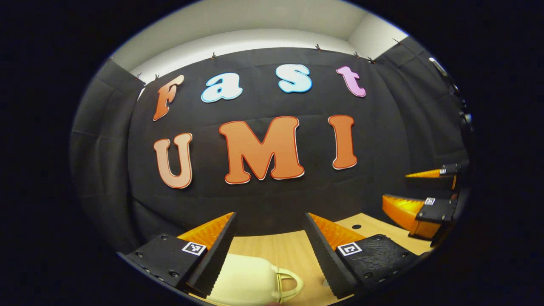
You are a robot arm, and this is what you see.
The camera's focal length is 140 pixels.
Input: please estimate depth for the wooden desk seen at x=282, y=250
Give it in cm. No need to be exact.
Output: 54 cm.
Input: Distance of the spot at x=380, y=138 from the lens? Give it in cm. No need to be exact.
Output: 73 cm.
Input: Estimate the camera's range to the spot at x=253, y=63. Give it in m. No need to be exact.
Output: 0.65 m.
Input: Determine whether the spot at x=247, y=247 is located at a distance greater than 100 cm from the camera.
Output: No.
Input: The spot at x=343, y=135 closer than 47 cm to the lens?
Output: No.
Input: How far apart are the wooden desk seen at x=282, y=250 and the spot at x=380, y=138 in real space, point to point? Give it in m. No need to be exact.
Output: 1.01 m.
